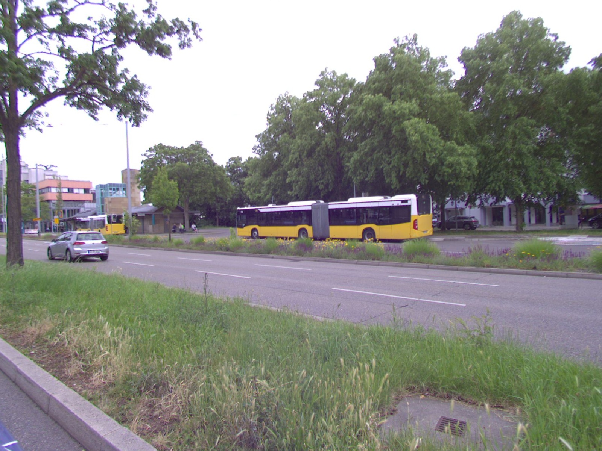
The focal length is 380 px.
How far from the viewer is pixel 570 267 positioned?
11.9 metres

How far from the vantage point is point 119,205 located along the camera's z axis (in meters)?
66.9

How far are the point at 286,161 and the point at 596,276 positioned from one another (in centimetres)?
2887

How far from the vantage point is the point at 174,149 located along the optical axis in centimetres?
5205

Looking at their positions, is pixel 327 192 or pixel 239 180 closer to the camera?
pixel 327 192

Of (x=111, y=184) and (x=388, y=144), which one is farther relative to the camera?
(x=111, y=184)

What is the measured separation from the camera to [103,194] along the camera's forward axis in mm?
67215

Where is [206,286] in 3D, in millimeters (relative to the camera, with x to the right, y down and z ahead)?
(-2403, 1517, 9413)

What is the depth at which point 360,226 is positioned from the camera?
86.1 ft

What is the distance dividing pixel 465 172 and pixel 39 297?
24456 millimetres

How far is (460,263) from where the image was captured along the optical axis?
43.9 feet

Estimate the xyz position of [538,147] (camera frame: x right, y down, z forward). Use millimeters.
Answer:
(15493, -4954, 25660)

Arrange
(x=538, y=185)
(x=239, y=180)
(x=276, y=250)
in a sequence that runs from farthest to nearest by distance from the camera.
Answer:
(x=239, y=180)
(x=538, y=185)
(x=276, y=250)

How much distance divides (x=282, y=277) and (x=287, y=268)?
2738mm

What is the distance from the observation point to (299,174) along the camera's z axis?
110ft

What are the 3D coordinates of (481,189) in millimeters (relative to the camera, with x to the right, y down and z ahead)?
(13344, -2588, 28836)

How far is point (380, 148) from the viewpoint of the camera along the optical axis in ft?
92.6

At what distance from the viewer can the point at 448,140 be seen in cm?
2792

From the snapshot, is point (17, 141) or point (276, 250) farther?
point (276, 250)

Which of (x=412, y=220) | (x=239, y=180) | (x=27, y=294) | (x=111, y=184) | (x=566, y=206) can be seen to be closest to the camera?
(x=27, y=294)

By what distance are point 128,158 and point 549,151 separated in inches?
1323

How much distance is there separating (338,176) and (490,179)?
12.1 metres

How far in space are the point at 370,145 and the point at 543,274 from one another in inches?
722
